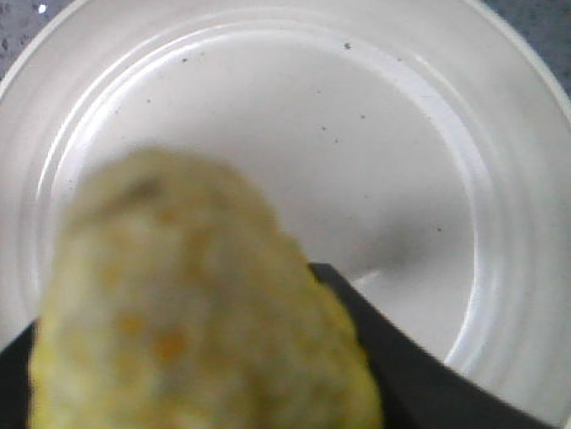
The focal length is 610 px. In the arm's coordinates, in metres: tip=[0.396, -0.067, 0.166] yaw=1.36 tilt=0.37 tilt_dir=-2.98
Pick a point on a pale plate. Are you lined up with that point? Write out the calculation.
Pale plate: pixel (413, 141)
Where the gripper would land: (203, 308)
Gap right in the image ~ 0.059 m
Gap up in the image ~ 0.033 m
Image right, in the arm's axes = (cos(yaw), sin(yaw)) = (cos(1.36), sin(1.36)) = (0.209, 0.978)
Image up, in the arm's axes = (-sin(yaw), cos(yaw)) = (-0.978, 0.209)
Move = gap right * image right + gap up * image up = 0.059 * (0.209, 0.978) + 0.033 * (-0.978, 0.209) = (-0.020, 0.065) m
Goal = tip + move = (0.396, -0.067) + (-0.020, 0.065) = (0.376, -0.002) m
Distance to move = sqrt((-0.020)**2 + 0.065**2) = 0.068 m
Lined up (within 0.02 m)? 0.068 >= 0.02, so no
